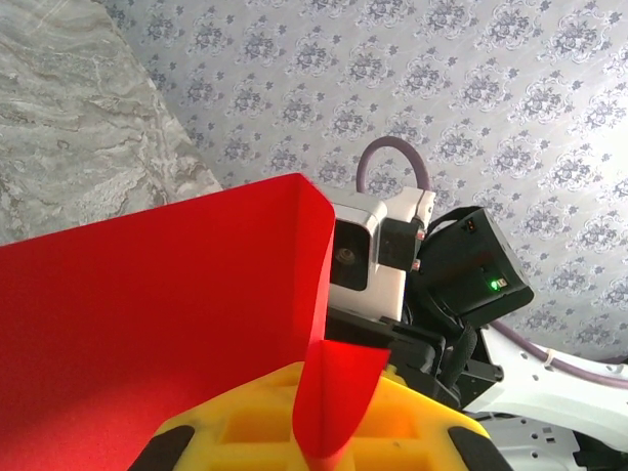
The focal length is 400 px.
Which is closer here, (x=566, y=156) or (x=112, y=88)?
(x=566, y=156)

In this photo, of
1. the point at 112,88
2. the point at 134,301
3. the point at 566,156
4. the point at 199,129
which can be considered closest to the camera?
the point at 134,301

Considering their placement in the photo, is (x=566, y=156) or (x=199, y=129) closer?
(x=566, y=156)

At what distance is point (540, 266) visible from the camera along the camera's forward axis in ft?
1.84

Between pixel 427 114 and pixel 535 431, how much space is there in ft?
1.35

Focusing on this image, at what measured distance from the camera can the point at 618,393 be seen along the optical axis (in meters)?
0.33

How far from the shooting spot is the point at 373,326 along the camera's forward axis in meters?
0.21

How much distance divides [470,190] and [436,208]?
57 millimetres

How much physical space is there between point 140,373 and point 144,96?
21.20 inches

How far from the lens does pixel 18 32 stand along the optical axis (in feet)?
1.48

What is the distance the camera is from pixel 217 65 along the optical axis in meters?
0.66

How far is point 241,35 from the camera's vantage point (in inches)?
24.94

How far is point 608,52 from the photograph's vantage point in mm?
450

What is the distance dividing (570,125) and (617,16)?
0.391ft

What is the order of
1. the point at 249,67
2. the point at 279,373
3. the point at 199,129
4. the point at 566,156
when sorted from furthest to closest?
the point at 199,129
the point at 249,67
the point at 566,156
the point at 279,373

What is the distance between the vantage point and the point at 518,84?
1.663ft

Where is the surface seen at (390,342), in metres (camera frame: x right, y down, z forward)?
(0.038, 0.053, 0.198)

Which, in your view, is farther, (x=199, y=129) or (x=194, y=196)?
(x=199, y=129)

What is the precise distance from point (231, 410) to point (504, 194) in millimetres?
568

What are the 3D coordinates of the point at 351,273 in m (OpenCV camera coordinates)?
(0.018, 0.019, 0.197)

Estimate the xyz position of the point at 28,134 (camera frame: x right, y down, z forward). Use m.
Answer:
(-0.293, -0.103, 0.407)

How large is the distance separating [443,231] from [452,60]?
1.224 ft

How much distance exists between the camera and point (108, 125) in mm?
510
